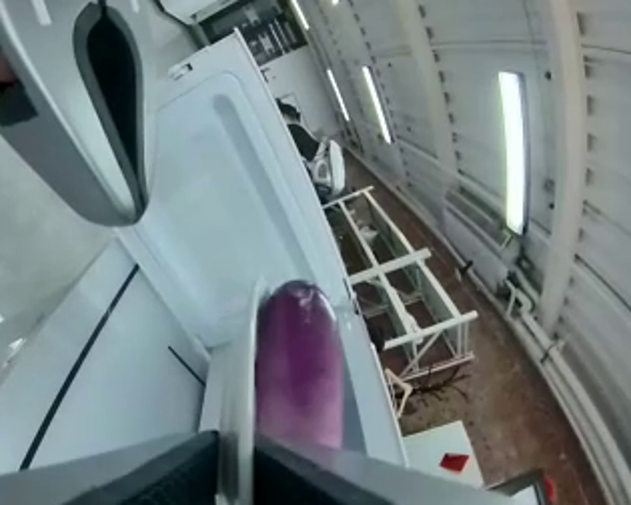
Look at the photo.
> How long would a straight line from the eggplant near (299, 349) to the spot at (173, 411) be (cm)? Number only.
28.7
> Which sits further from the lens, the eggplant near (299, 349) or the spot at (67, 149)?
eggplant near (299, 349)
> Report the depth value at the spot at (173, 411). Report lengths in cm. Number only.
31.9
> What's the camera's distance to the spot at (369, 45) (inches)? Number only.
157.9
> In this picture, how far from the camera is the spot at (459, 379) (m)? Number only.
2.703
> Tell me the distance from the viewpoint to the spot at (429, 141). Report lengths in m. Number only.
3.851
